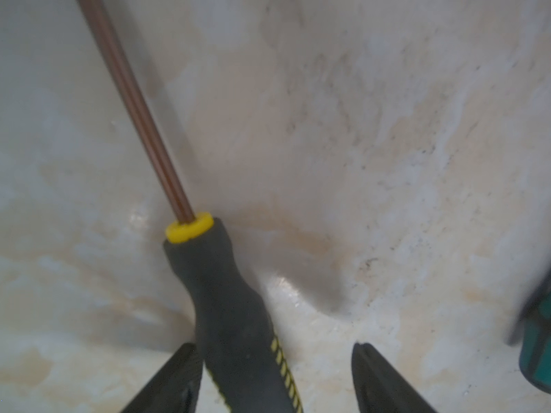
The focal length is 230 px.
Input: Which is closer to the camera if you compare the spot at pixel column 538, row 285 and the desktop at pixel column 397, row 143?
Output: The desktop at pixel column 397, row 143
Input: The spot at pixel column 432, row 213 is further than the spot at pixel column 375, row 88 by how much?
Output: 2.1 cm
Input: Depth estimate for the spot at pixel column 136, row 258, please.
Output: 7.5 cm
